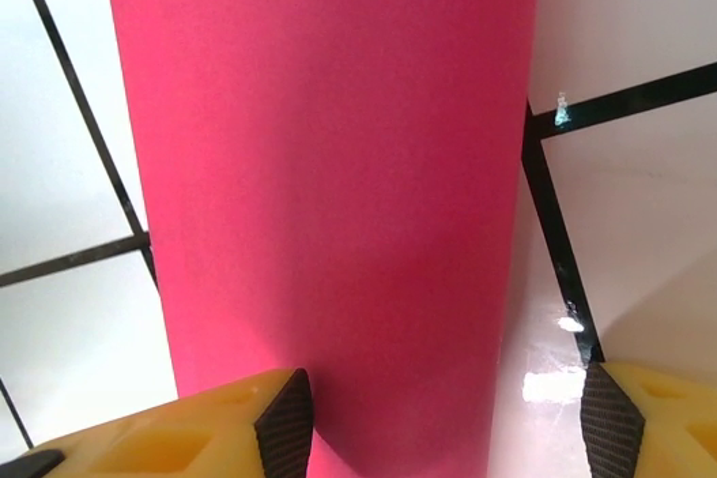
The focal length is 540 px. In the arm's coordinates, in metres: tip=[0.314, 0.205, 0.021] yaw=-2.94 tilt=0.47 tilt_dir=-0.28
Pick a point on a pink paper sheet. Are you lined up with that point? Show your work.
Pink paper sheet: pixel (324, 19)
Where the gripper would land: (466, 365)
Offset right in the picture: about -0.025 m
Offset up in the picture: about 0.063 m
Picture right, in the arm's axes = (cos(yaw), sin(yaw)) = (cos(-2.94), sin(-2.94)) = (-0.980, -0.200)
Picture up, in the arm's axes = (-sin(yaw), cos(yaw)) = (0.200, -0.980)
Move = offset right * picture right + offset up * picture up = -0.025 * (-0.980, -0.200) + 0.063 * (0.200, -0.980) = (0.037, -0.057) m
New position = tip + move = (0.314, 0.205) + (0.037, -0.057) = (0.351, 0.148) m
Length of the move = sqrt(0.037^2 + (-0.057)^2) = 0.068 m
Lined up (within 0.02 m)? 0.068 >= 0.02, so no
